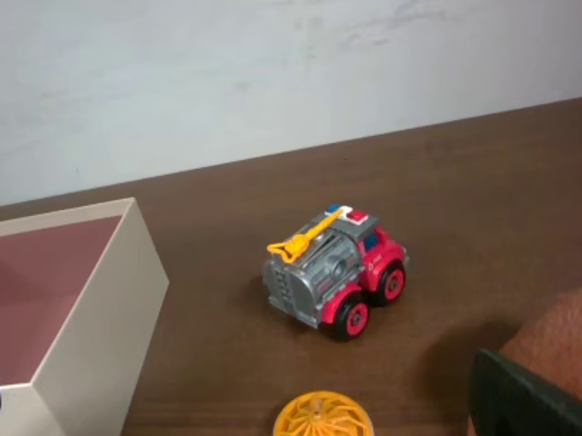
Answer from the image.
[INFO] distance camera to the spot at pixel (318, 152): 0.610 metres
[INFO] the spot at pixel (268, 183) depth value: 0.560 metres
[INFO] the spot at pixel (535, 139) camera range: 0.530 metres
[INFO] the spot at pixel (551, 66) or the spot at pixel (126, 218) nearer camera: The spot at pixel (126, 218)
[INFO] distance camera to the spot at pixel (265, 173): 0.585 metres
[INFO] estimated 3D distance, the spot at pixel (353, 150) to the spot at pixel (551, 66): 0.240 metres
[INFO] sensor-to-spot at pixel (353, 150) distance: 0.593 metres
